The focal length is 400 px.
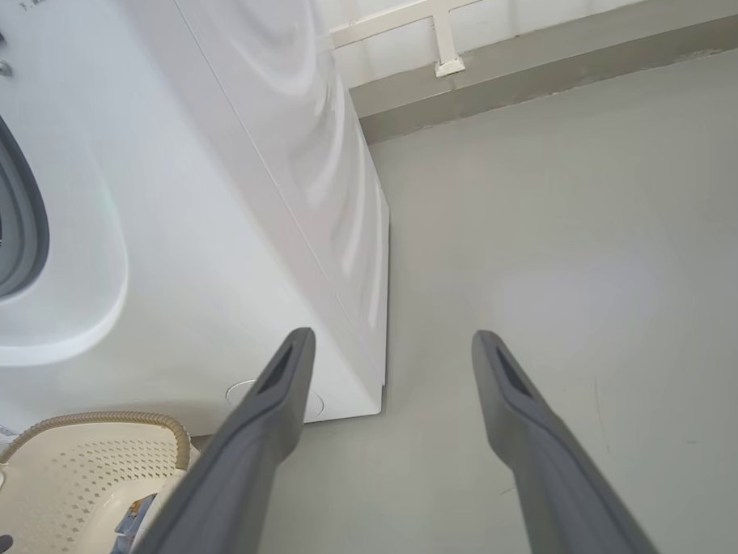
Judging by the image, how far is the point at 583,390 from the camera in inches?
16.53

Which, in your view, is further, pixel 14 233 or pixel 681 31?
pixel 681 31

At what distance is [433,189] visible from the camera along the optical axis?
30.90 inches

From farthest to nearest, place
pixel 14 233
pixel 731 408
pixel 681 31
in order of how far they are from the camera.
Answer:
pixel 681 31 → pixel 731 408 → pixel 14 233

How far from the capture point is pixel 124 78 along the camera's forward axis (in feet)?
0.689

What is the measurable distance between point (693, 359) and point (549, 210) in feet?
0.994

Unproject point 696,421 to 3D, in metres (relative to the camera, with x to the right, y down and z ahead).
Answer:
(0.309, 0.136, 0.363)

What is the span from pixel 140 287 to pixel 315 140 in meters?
0.213

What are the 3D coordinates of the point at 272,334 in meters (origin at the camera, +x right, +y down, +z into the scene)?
(-0.084, 0.051, 0.359)

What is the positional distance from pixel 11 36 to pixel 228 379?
0.316 metres

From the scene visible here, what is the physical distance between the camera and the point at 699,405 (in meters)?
0.371

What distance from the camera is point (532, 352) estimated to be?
0.472 metres

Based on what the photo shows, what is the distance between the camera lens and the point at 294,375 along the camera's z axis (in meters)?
0.090

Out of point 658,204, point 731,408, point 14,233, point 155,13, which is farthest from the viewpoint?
point 658,204

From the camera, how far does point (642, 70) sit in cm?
84.3

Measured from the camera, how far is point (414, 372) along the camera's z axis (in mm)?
507

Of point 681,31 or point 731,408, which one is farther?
point 681,31

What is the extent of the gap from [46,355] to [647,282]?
681 mm

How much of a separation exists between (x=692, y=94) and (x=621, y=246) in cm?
45.1

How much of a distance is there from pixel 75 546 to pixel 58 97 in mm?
537

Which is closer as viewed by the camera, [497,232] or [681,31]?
[497,232]

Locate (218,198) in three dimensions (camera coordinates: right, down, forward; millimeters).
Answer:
(-95, -50, 260)

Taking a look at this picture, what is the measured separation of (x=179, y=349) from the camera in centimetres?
38.3
